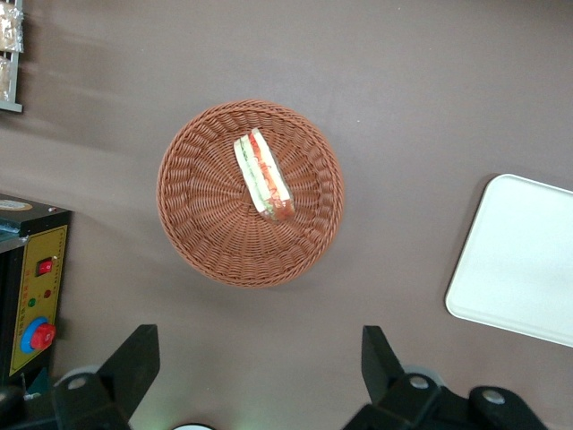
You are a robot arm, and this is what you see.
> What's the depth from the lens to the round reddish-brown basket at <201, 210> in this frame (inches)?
around 23.2 in
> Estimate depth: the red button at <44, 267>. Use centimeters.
around 55.9 cm
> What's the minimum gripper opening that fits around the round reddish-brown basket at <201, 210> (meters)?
around 0.290 m
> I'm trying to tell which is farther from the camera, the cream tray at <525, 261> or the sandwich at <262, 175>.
the cream tray
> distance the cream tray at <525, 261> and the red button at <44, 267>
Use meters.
around 0.818 m
